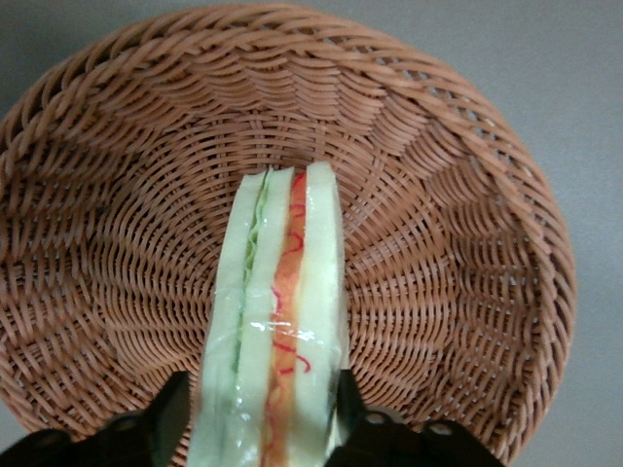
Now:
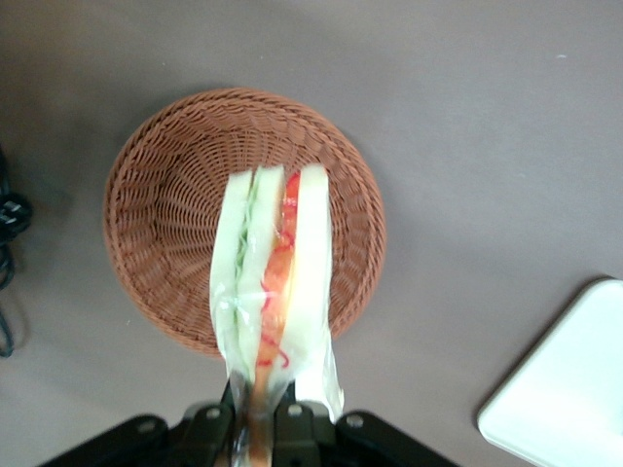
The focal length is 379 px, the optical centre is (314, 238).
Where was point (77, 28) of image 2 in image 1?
out of view
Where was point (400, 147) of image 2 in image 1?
[586, 173]
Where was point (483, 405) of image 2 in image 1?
out of view
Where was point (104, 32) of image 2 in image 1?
out of view
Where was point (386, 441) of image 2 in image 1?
on the gripper
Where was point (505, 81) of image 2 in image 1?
out of view
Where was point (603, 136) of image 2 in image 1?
out of view
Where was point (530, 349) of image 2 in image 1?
out of view
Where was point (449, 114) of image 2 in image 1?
out of view
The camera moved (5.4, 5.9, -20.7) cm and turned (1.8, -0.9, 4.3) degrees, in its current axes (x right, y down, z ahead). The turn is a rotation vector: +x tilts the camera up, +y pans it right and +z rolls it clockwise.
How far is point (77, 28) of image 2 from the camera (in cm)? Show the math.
In image 1: out of view, so can't triangulate
Depth ≈ 38.7 cm
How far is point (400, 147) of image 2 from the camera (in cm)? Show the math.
In image 1: (586, 173)
Lens distortion: small
Without the rotation = (586, 173) rotated by (-1.8, 0.9, -4.3) degrees = (588, 164)
Disparity in x = 588 − 400 = 188 px
Pixels from centre = 588 − 314 = 274 px
Depth = (focal length × move right − pixels from centre × move ahead) ÷ disparity = (379 × 5.4 − 274 × (-20.7)) ÷ 188 = (2046.6 − (-5671.8)) ÷ 188 = 7718.4 ÷ 188 = 41.1 cm
